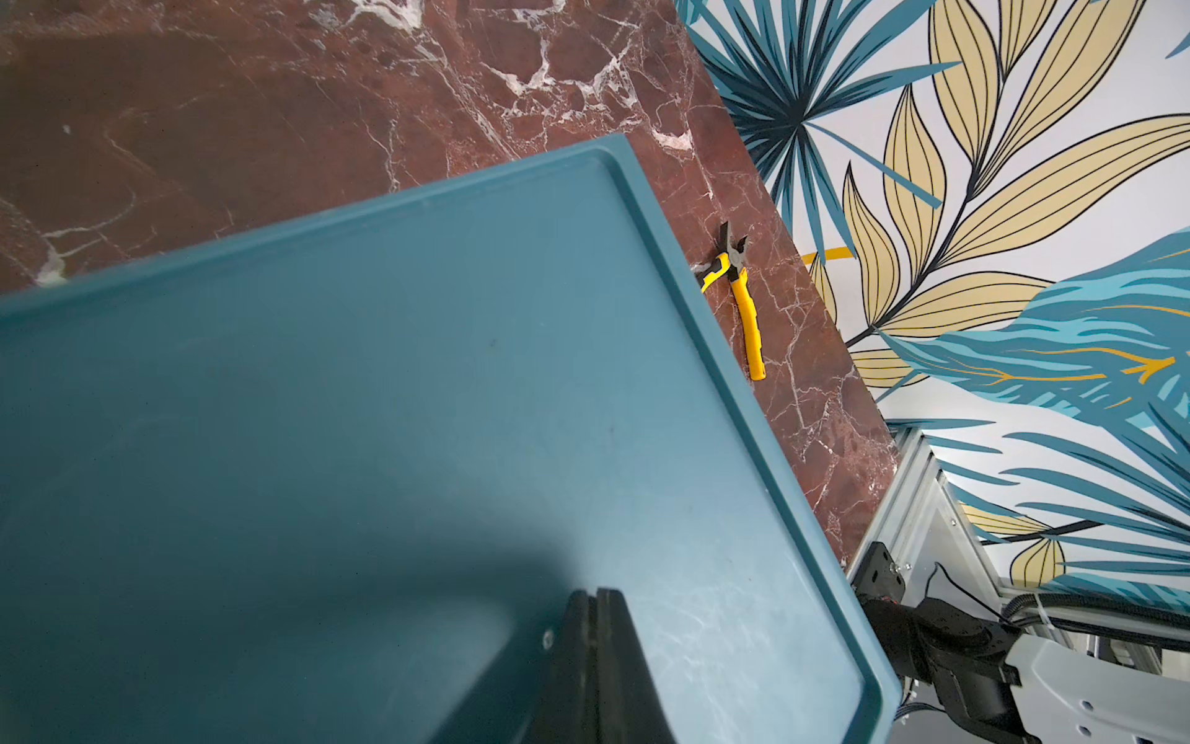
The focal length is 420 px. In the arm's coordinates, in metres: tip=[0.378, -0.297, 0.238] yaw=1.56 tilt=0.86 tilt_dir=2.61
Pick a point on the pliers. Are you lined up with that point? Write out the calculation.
Pliers: at (729, 261)
Spot straight below the gripper: (568, 593)
Error right in the image ≈ 0.301 m
Error up in the image ≈ 0.255 m
Image right, in the arm's axes = (cos(yaw), sin(yaw)) = (cos(1.56), sin(1.56)) = (0.011, 1.000)
Image up, in the arm's axes = (-sin(yaw), cos(yaw)) = (-1.000, 0.011)
Move = error right · image right + error up · image up = 0.301 · (0.011, 1.000) + 0.255 · (-1.000, 0.011) = (-0.252, 0.304) m
Goal = tip + move = (0.378, -0.297) + (-0.252, 0.304) = (0.126, 0.007) m
Length of the move = √((-0.252)² + 0.304²) = 0.395 m
Lined up (within 0.02 m)? 0.395 ≥ 0.02, so no
